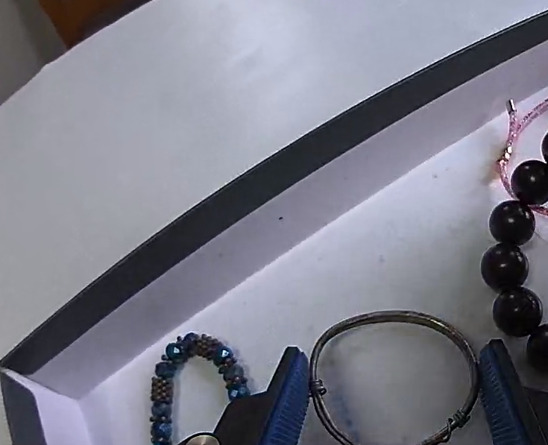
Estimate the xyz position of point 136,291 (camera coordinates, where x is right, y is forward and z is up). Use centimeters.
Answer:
(-4.5, 14.1, -2.1)

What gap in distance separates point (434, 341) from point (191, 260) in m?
0.08

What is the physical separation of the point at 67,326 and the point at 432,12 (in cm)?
23.4

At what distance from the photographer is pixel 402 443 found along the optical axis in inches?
4.47

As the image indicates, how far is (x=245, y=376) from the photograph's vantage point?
0.14 m

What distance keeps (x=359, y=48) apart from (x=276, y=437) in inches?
7.80

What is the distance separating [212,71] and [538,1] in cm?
19.4

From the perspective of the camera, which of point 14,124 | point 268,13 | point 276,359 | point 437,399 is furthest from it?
point 14,124

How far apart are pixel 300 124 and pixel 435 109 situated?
0.07 meters

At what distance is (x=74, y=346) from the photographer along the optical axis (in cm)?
14.1

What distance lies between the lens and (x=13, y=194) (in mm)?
261

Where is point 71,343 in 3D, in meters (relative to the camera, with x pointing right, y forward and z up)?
(-0.070, 0.140, -0.038)

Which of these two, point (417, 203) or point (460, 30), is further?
point (460, 30)

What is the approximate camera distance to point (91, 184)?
0.764 ft

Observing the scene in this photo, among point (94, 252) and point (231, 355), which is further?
point (94, 252)

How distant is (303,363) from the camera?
11.4 cm

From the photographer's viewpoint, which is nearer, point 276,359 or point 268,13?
point 276,359

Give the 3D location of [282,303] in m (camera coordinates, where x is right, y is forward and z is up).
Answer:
(0.003, 0.151, -0.027)

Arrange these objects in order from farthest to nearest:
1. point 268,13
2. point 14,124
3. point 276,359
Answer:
point 14,124 → point 268,13 → point 276,359

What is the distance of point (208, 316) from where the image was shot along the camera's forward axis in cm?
15.8

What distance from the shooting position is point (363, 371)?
0.13 metres

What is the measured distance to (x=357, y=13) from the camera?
0.25 m

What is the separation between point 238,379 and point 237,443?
0.180 feet
